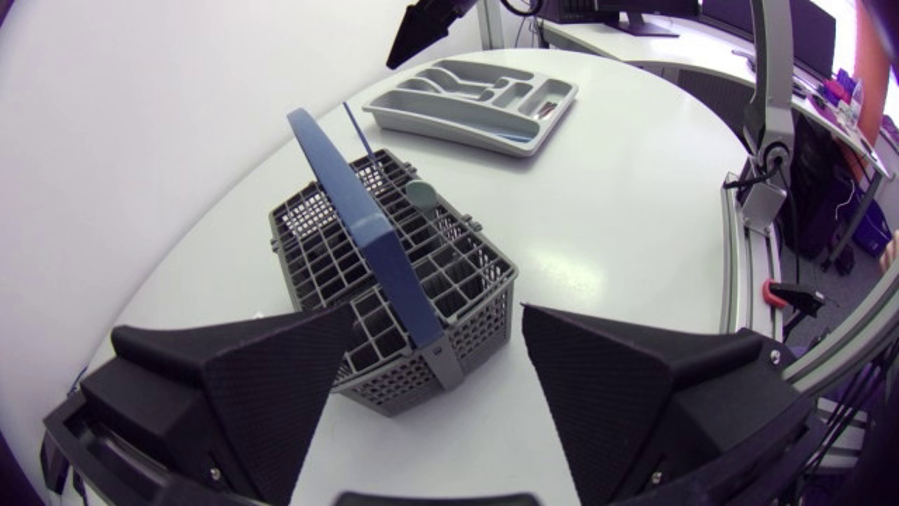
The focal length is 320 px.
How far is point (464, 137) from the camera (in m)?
0.505
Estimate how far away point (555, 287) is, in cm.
32.0
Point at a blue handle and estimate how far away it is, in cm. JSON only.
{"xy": [375, 239], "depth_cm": 12.7}
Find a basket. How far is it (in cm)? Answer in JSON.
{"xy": [388, 378], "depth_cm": 19.9}
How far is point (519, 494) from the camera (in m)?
0.190
